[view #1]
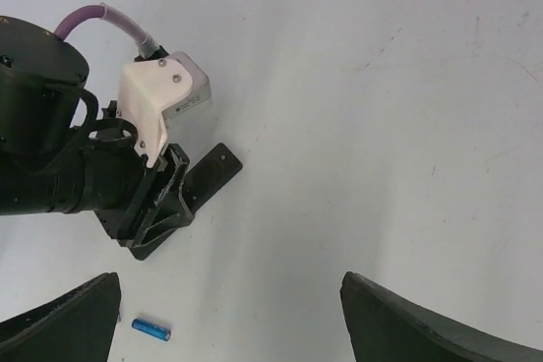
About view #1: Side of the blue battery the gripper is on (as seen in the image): right
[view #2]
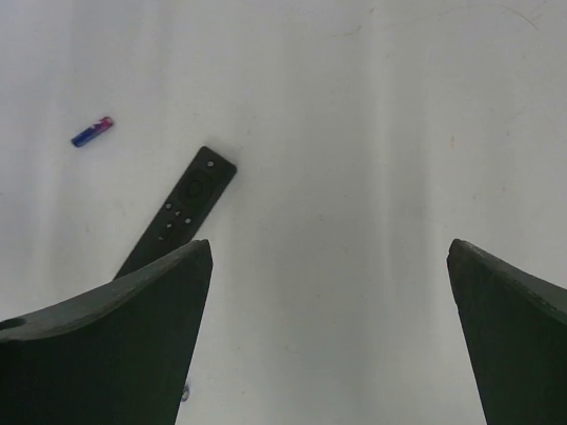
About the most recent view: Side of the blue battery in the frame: left.
